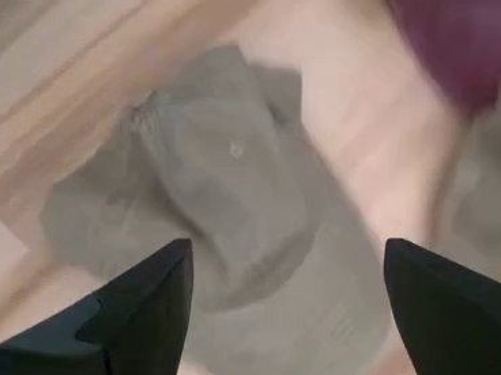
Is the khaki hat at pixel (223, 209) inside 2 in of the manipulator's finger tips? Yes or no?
no
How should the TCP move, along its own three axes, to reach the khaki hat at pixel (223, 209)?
left 1.0 in, down 1.5 in and forward 4.8 in
